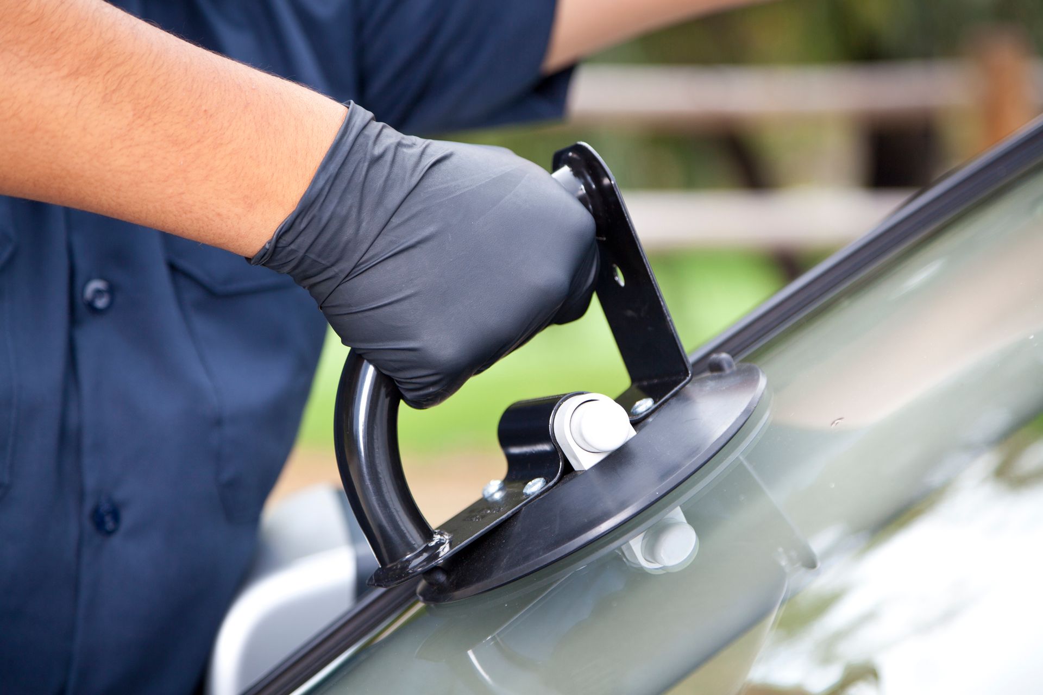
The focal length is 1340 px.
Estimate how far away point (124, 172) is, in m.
0.512
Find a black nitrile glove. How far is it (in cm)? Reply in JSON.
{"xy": [433, 254], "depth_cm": 55.6}
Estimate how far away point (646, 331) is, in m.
0.562
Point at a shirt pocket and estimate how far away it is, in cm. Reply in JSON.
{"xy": [248, 362], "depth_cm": 72.7}
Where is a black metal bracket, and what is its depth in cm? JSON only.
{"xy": [521, 418], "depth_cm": 54.1}
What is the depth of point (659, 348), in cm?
55.8
